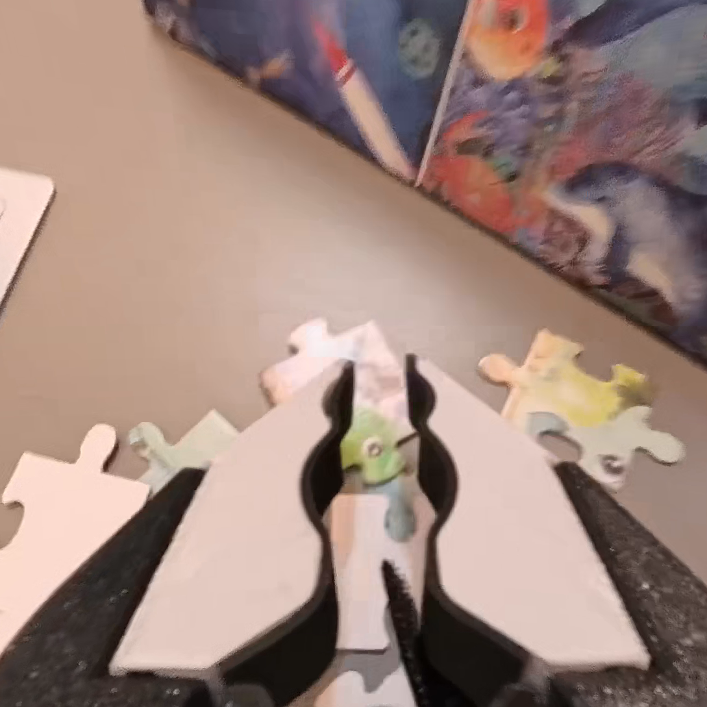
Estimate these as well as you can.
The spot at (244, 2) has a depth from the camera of 22.5 centimeters.
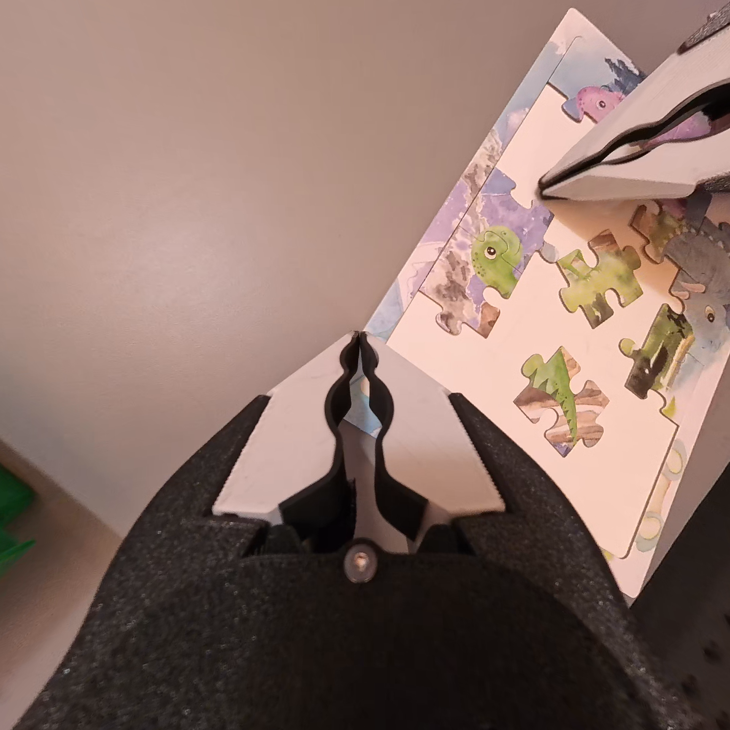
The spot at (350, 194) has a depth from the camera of 16.2 centimeters.
